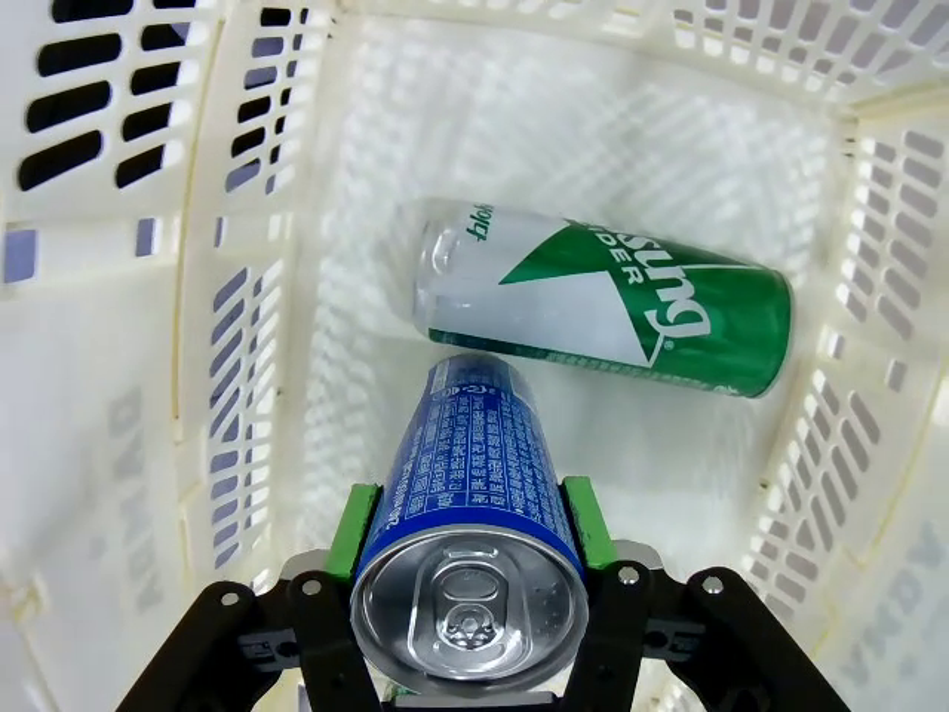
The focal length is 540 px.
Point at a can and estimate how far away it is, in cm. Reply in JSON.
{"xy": [512, 282], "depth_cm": 17.2}
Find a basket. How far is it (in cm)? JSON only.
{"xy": [215, 364], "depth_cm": 16.8}
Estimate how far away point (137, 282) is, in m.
0.12
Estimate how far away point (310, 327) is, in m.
0.23
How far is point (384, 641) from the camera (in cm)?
10.9
